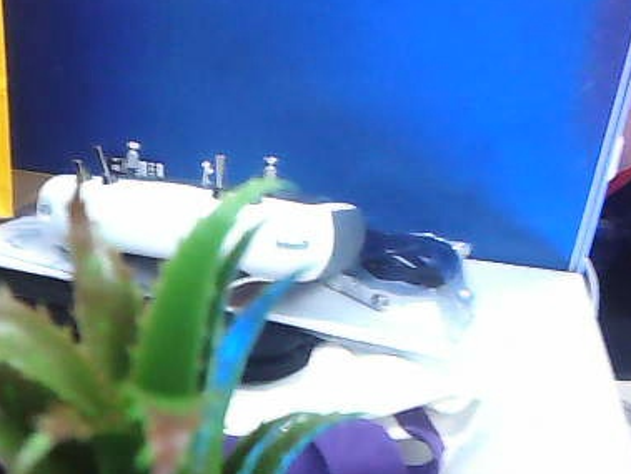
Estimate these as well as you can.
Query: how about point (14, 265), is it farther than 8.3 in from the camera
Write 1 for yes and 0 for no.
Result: 1
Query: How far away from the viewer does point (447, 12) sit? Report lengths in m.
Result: 0.494 m
